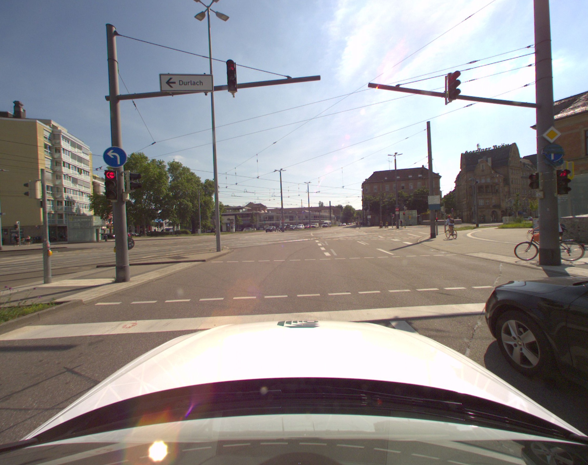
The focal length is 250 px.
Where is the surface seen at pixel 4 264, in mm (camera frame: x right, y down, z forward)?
(-15481, 1693, 13560)

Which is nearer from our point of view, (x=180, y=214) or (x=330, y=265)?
(x=330, y=265)

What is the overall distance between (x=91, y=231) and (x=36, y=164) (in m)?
21.3

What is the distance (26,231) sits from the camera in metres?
46.8

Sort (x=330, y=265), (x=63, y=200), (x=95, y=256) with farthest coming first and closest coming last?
(x=63, y=200) > (x=95, y=256) > (x=330, y=265)

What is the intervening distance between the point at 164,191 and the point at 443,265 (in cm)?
6077

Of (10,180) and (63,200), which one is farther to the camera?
(63,200)

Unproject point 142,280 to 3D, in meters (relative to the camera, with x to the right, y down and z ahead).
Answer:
(-4.38, 1.38, 7.32)

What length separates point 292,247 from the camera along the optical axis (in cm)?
1795

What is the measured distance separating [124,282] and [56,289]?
1.64 m

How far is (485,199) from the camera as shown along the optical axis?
255 ft

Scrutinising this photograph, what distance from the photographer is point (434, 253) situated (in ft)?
41.4

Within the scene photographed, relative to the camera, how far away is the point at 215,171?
14.6 metres

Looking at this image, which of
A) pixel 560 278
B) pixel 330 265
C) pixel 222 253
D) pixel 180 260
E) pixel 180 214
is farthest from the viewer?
pixel 180 214

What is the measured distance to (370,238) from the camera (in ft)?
78.8

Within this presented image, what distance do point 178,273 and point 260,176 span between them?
45.0ft

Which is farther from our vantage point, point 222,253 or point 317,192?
point 317,192

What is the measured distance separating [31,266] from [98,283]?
28.8ft

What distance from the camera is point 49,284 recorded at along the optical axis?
766 cm

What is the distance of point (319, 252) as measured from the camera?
14.5 meters

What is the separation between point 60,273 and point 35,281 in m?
1.39

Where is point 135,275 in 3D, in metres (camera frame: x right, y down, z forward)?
(-5.27, 1.39, 8.39)

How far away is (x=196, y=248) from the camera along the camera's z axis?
61.4 ft
